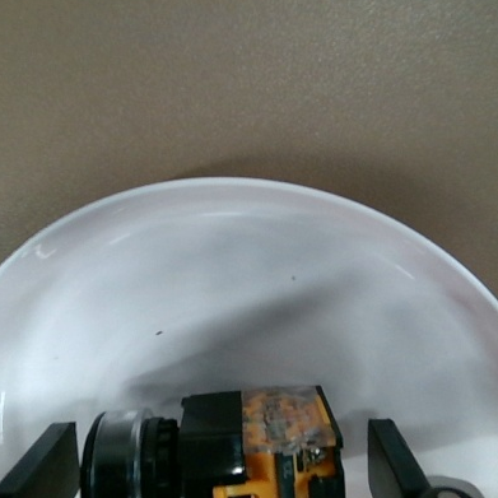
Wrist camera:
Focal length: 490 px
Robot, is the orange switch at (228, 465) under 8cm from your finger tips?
Yep.
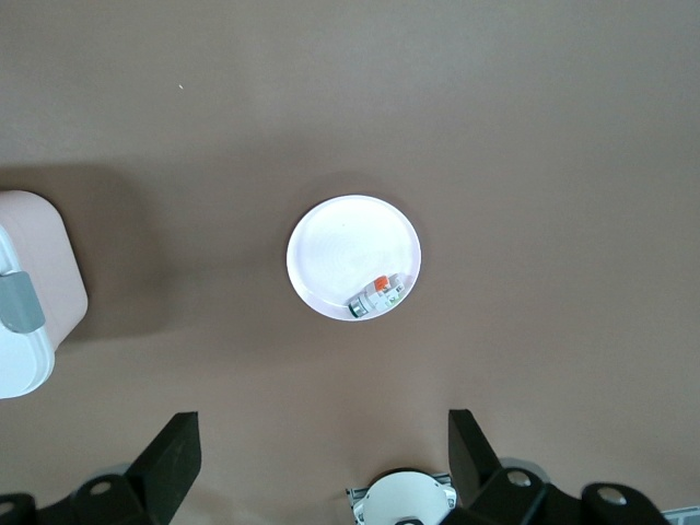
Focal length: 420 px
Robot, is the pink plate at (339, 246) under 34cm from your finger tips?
Nope.
